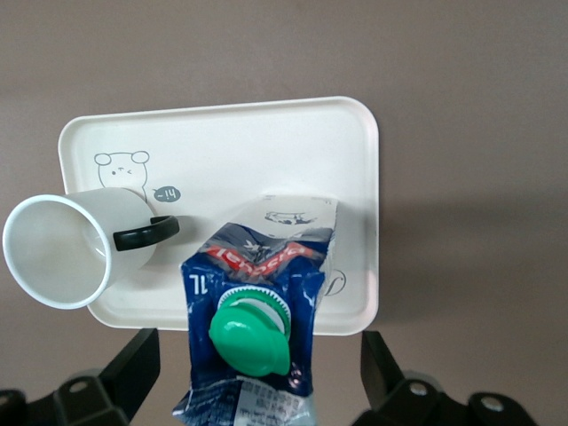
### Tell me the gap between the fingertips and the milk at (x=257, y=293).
37mm

